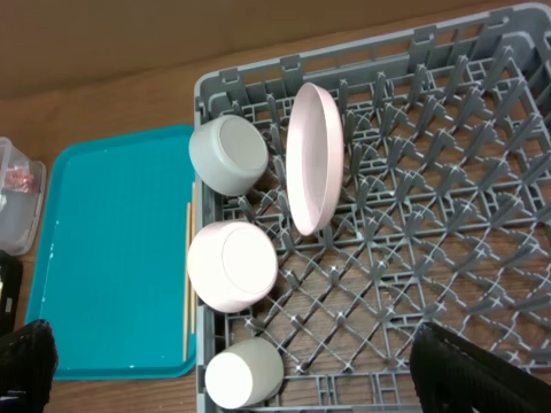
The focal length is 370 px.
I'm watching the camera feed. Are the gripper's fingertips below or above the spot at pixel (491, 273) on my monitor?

Below

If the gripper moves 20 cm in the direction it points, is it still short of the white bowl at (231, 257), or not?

Yes

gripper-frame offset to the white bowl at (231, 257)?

Left 0.3 cm, down 16.7 cm, forward 30.1 cm

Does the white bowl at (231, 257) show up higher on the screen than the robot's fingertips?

Yes

